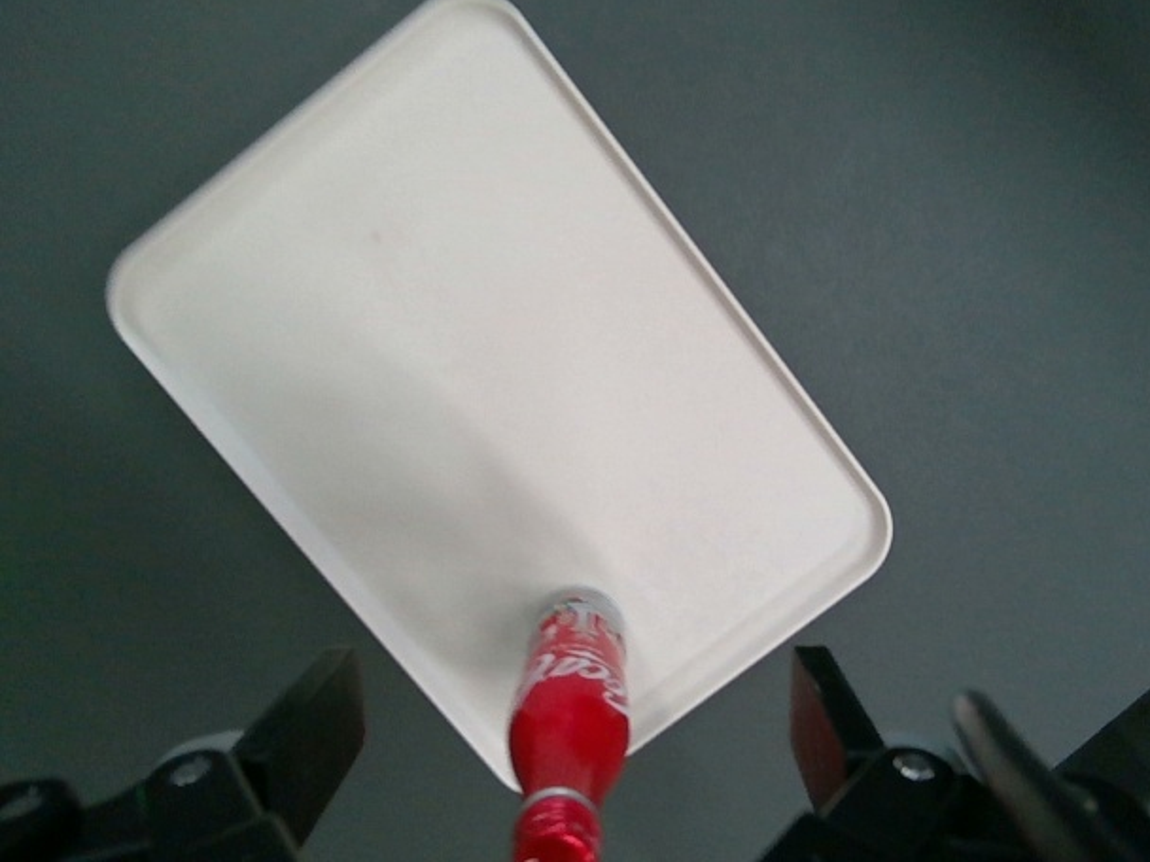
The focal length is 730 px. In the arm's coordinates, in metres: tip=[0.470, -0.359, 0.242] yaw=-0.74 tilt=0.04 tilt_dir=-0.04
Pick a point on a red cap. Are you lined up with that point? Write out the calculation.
Red cap: at (557, 828)
Spot straight below the gripper: (584, 466)
Offset right in the picture: about -0.008 m
Offset up in the picture: about -0.076 m
Picture right, in the arm's axes = (cos(yaw), sin(yaw)) = (cos(-0.74), sin(-0.74)) = (0.738, -0.674)
Picture up, in the arm's axes = (-sin(yaw), cos(yaw)) = (0.674, 0.738)
Move = offset right * picture right + offset up * picture up = -0.008 * (0.738, -0.674) + (-0.076) * (0.674, 0.738) = (-0.057, -0.051) m
Goal = tip + move = (0.470, -0.359) + (-0.057, -0.051) = (0.413, -0.410) m
Length of the move = sqrt((-0.057)^2 + (-0.051)^2) = 0.076 m
Lined up (within 0.02 m)? 0.076 >= 0.02, so no
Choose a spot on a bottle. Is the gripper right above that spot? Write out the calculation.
Bottle: at (570, 728)
Spot straight below the gripper: (584, 466)
Offset right in the picture: about -0.005 m
Offset up in the picture: about -0.070 m
Picture right, in the arm's axes = (cos(yaw), sin(yaw)) = (cos(-0.74), sin(-0.74)) = (0.738, -0.674)
Picture up, in the arm's axes = (-sin(yaw), cos(yaw)) = (0.674, 0.738)
Move = offset right * picture right + offset up * picture up = -0.005 * (0.738, -0.674) + (-0.070) * (0.674, 0.738) = (-0.051, -0.048) m
Goal = tip + move = (0.470, -0.359) + (-0.051, -0.048) = (0.419, -0.407) m
Length of the move = sqrt((-0.051)^2 + (-0.048)^2) = 0.070 m
Lined up (within 0.02 m)? 0.070 >= 0.02, so no
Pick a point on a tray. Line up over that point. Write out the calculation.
Tray: at (435, 318)
Spot straight below the gripper: (584, 466)
Offset right in the picture: about -0.074 m
Offset up in the picture: about 0.078 m
Picture right, in the arm's axes = (cos(yaw), sin(yaw)) = (cos(-0.74), sin(-0.74)) = (0.738, -0.674)
Picture up, in the arm's axes = (-sin(yaw), cos(yaw)) = (0.674, 0.738)
Move = offset right * picture right + offset up * picture up = -0.074 * (0.738, -0.674) + 0.078 * (0.674, 0.738) = (-0.002, 0.107) m
Goal = tip + move = (0.470, -0.359) + (-0.002, 0.107) = (0.468, -0.252) m
Length of the move = sqrt((-0.002)^2 + 0.107^2) = 0.107 m
Already lined up (within 0.02 m)? 0.107 >= 0.02, so no
